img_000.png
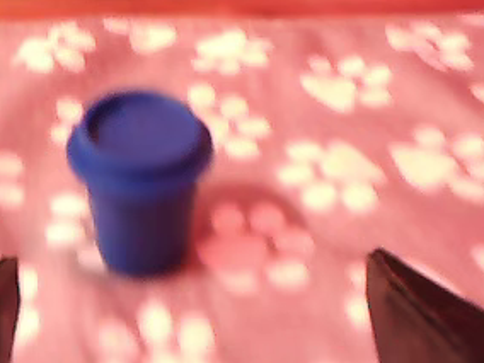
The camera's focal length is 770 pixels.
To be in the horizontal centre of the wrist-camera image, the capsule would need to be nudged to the right.
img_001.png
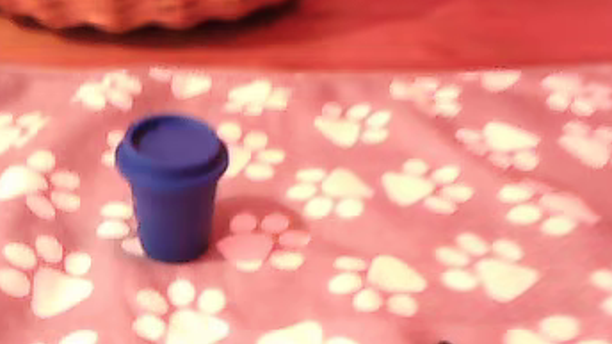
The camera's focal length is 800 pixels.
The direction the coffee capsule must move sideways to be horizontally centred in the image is right.
